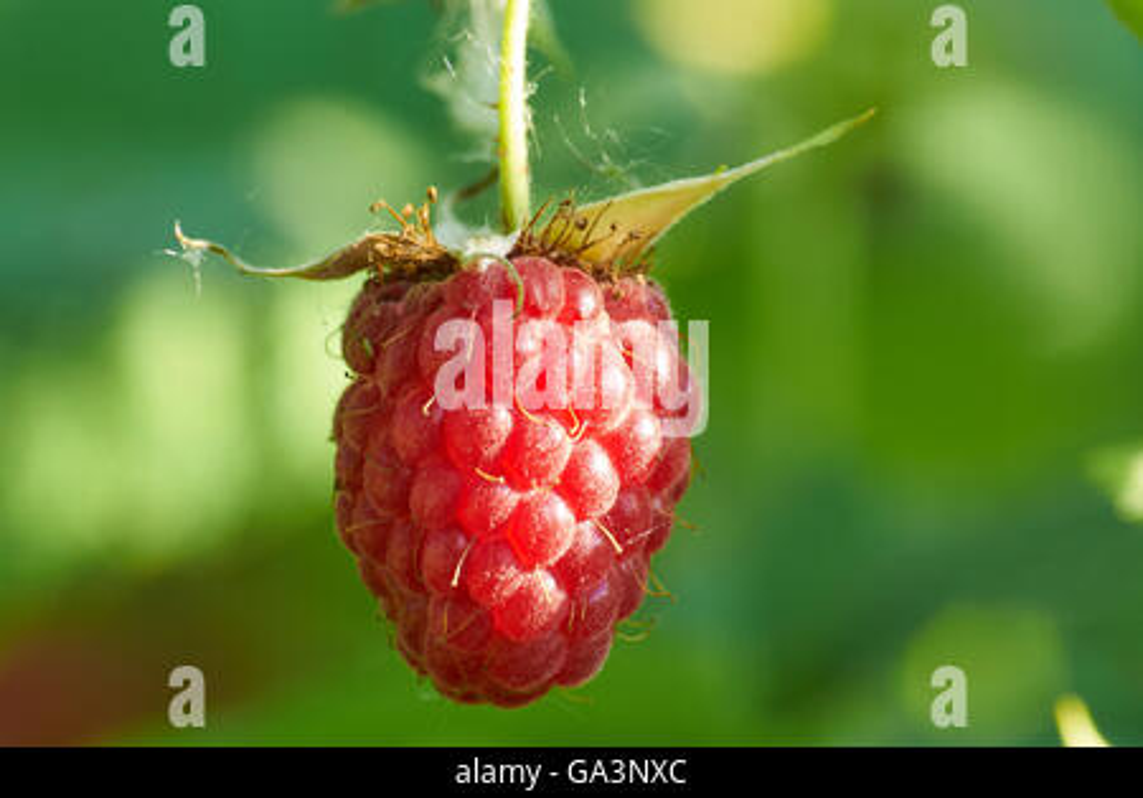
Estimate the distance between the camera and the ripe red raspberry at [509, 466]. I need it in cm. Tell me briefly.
Around 9.0 cm.

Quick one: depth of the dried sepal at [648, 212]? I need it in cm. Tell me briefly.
Roughly 9.1 cm.

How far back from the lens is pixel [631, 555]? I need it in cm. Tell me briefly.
It's 9.4 cm away.

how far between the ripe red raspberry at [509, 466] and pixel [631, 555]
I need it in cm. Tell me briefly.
I get 0.9 cm.

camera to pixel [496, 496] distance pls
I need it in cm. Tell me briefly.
9.0 cm or so.

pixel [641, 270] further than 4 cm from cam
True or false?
True

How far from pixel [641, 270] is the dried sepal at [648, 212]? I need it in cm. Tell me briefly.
0.6 cm or so.

